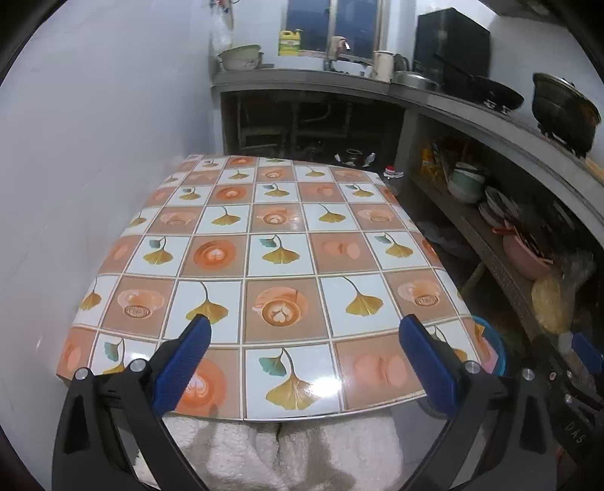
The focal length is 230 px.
<question>Find the depth of pixel (292,434). Answer in a sentence.</question>
<answer>Pixel (292,434) lies at roughly 21.9 cm from the camera.</answer>
<question>Pixel (252,146) is it farther from camera than pixel (396,108)? Yes or no?</question>
<answer>yes</answer>
<question>Which one is more distant from the lens: pixel (269,380) or pixel (478,204)? Answer in a sentence.</question>
<answer>Checking pixel (269,380) against pixel (478,204), the farther from the camera turns out to be pixel (478,204).</answer>
<question>Measure pixel (156,282) to pixel (269,380), straight line. Answer in a sentence.</question>
<answer>Taking depth into account, pixel (156,282) and pixel (269,380) are 20.6 cm apart.</answer>
<question>Tell which is farther away: pixel (156,282) or pixel (471,311). Answer in a sentence.</question>
<answer>Given pixel (156,282) and pixel (471,311), the farther one from the lens is pixel (471,311).</answer>
<question>How far apart are pixel (252,146) and pixel (471,311) in real space, point to point? Answer in a sentence.</question>
<answer>Pixel (252,146) and pixel (471,311) sit about 165.4 cm from each other.</answer>
